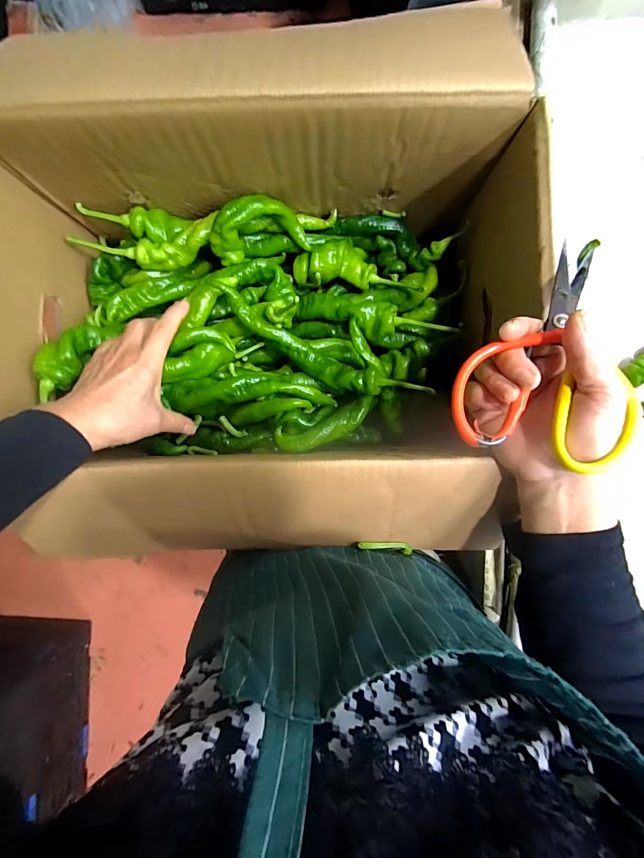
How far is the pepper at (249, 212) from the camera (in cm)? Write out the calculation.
Opposite edges: (209, 241), (301, 224)
Actual size ≈ 10.8 cm
Apparent size = √((301 - 209)² + (241 - 224)²) = 94 px
Focal length ≈ 370 px
Distance from the camera = focal length · actual size / apparent size = 370 · 10.8 / 94 = 42.5 cm
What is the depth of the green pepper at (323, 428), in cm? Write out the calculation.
Opposite edges: (273, 440), (374, 404)
Actual size ≈ 12.0 cm
Apparent size = √((374 - 273)² + (440 - 404)²) = 107 px
Distance from the camera = focal length · actual size / apparent size = 370 · 12.0 / 107 = 41.5 cm
